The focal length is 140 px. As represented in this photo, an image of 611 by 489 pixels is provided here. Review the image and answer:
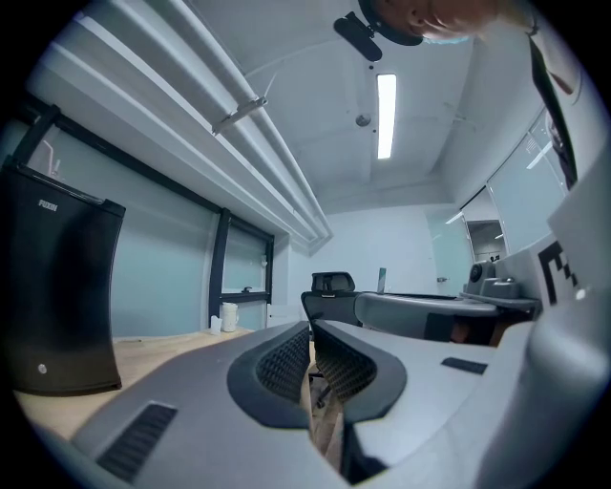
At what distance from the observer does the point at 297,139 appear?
203.0cm

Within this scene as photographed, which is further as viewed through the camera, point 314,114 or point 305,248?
point 305,248

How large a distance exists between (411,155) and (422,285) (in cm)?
246.6

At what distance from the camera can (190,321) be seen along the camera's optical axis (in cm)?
92.5

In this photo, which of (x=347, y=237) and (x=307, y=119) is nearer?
(x=307, y=119)

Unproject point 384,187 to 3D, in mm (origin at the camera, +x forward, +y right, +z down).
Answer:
(2746, 1653, -1252)

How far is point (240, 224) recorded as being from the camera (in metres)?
1.524

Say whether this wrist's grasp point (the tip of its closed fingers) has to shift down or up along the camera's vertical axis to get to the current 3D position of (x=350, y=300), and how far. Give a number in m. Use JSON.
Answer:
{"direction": "down", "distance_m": 0.327}

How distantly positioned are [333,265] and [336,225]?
2.634 feet

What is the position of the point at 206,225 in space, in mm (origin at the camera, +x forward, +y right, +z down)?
(1203, -954, -192)

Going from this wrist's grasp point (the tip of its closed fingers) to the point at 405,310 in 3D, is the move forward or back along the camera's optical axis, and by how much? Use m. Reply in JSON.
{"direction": "back", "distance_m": 0.023}

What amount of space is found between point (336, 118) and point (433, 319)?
253.2cm

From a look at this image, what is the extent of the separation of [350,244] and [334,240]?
334mm

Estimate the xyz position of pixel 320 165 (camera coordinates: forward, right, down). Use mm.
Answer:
(2607, 260, -1581)

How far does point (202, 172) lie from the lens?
831mm

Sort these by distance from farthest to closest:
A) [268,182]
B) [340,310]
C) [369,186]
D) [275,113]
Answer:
[369,186] > [275,113] > [268,182] > [340,310]

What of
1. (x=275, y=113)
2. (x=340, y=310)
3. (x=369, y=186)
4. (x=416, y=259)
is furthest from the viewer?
(x=369, y=186)

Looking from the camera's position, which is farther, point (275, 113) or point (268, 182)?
point (275, 113)

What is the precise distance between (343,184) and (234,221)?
2572mm

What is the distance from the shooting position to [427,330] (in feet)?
0.236

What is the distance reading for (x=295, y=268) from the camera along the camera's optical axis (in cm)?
217.9

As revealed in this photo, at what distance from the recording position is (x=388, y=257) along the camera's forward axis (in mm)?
2387

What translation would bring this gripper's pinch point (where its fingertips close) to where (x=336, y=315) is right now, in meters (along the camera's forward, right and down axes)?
(0.912, 0.216, 0.478)

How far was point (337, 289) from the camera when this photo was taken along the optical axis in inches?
39.28

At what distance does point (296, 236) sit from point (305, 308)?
143.1cm

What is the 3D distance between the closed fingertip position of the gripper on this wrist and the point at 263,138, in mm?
1223

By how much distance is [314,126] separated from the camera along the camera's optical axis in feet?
5.951
